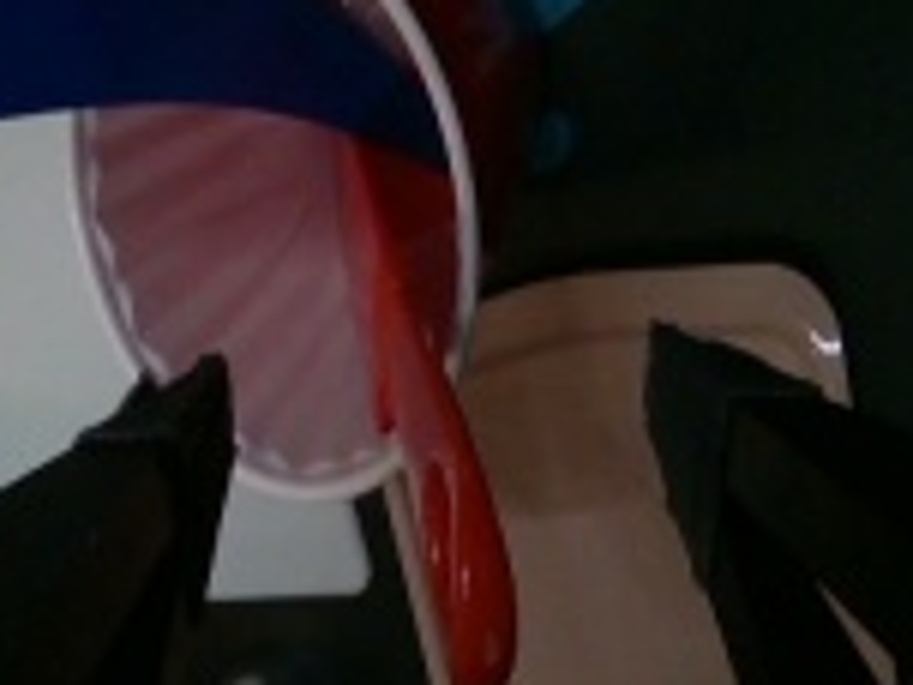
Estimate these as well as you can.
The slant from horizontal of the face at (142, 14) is 60 deg.
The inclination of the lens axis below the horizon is 57 deg.
